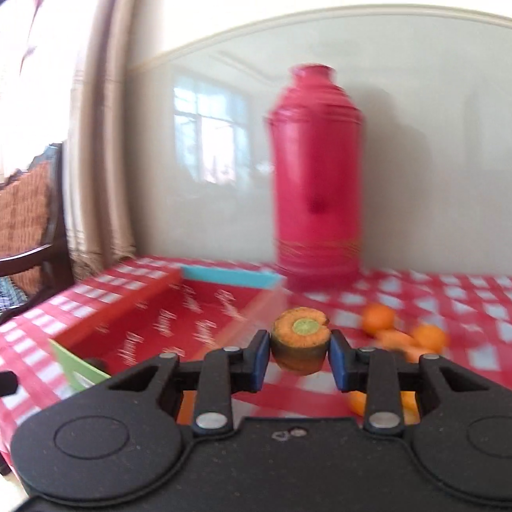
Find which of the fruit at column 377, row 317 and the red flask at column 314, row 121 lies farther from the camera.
The red flask.
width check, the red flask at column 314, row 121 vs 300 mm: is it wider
No.
